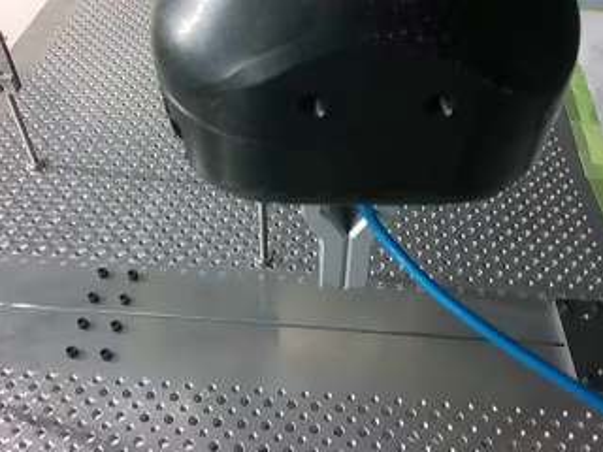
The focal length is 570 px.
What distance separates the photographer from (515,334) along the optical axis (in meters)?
0.539

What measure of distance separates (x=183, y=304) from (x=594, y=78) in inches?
27.25

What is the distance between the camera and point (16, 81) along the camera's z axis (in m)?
0.591

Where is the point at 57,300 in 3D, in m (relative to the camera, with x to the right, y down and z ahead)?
(-0.234, 0.071, 0.548)

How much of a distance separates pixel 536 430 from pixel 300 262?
26.3 centimetres

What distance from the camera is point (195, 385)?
0.492 m

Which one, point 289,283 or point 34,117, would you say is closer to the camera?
point 289,283

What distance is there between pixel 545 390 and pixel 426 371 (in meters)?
0.103

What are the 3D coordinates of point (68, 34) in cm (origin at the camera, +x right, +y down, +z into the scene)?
(-35.6, -29.3, 88.6)

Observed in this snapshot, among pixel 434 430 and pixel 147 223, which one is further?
pixel 147 223

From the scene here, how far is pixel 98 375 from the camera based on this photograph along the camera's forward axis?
495 millimetres

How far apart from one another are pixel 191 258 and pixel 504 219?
34.8 centimetres

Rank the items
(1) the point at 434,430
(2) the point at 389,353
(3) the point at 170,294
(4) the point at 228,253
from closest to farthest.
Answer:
(1) the point at 434,430, (2) the point at 389,353, (3) the point at 170,294, (4) the point at 228,253

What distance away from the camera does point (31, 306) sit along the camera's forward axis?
0.543 metres

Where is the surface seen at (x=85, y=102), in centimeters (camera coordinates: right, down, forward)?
(-28.8, -16.4, 76.9)

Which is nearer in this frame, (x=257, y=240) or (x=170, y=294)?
(x=170, y=294)

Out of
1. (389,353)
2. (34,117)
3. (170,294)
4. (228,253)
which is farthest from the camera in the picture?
(34,117)

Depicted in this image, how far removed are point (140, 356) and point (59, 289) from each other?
4.66 inches

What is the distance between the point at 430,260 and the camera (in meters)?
0.599

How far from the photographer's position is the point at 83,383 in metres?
0.489

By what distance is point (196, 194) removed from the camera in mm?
655

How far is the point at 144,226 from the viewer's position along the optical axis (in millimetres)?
619

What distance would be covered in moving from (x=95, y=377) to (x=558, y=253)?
0.478 metres
